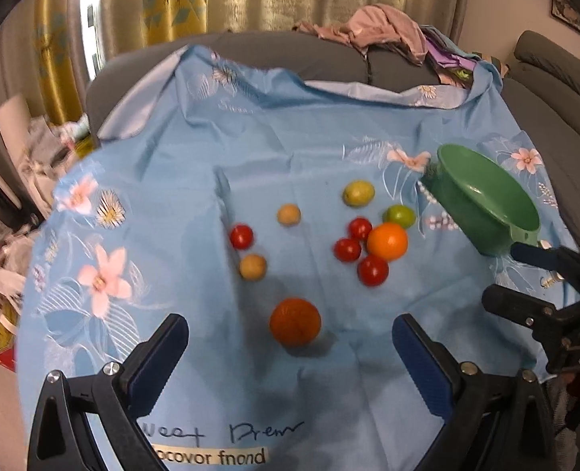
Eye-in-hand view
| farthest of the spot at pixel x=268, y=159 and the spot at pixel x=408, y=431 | the spot at pixel x=268, y=159 |
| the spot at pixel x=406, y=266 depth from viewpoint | 256 millimetres |
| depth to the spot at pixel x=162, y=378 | 72 millimetres |
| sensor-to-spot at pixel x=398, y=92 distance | 583 millimetres |
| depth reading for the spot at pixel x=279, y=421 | 137 millimetres |
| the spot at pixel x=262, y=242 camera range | 272 millimetres |
